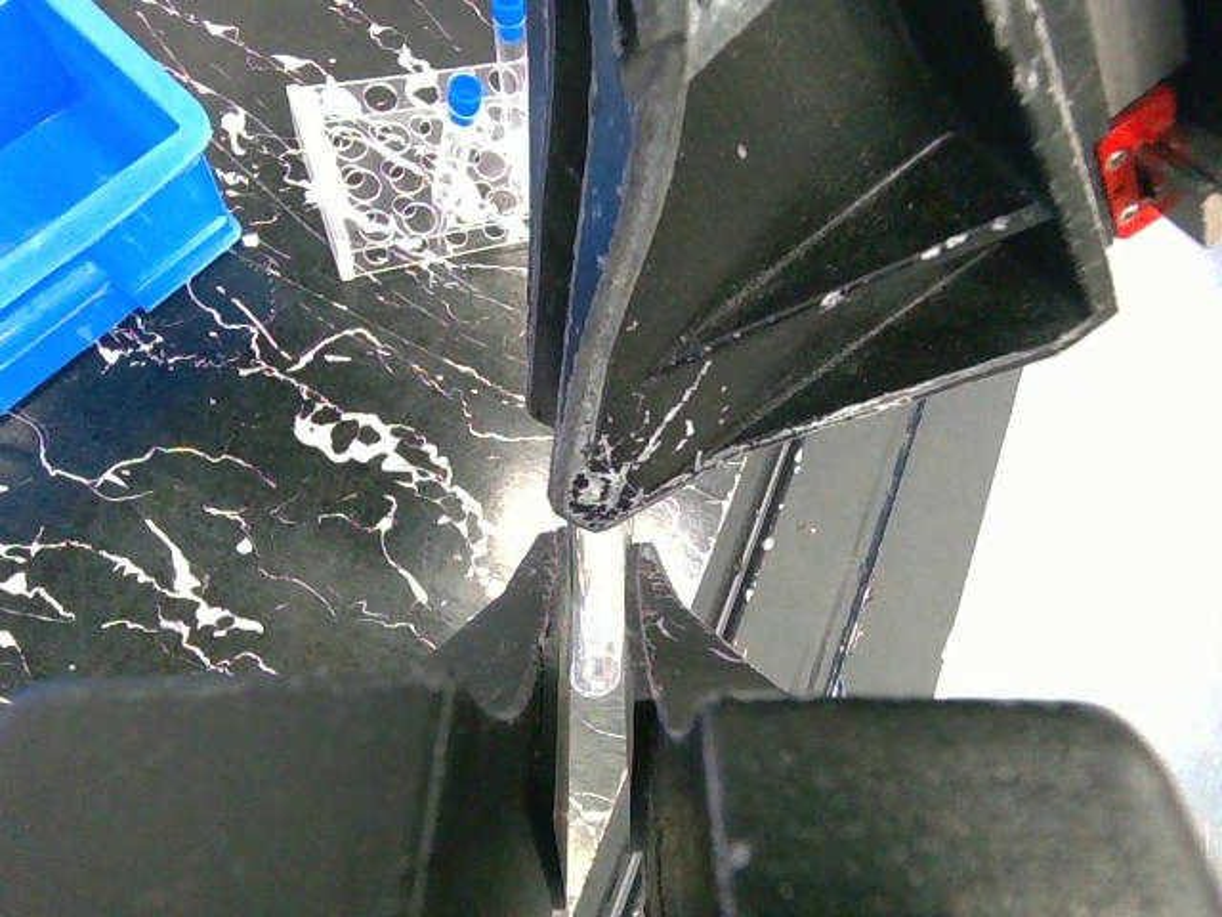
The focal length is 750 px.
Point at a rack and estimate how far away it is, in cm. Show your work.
Pixel: (411, 172)
Opposite edges: (406, 75), (436, 264)
Apparent span = sqrt((436 - 406)**2 + (264 - 75)**2) = 191 px
Physical span ~ 9.7 cm
Depth = focal length * physical span / apparent span = 750 * 9.7 / 191 = 38.1 cm
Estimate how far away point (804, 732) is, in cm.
4.1
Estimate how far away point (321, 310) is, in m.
0.336
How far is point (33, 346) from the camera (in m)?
0.257
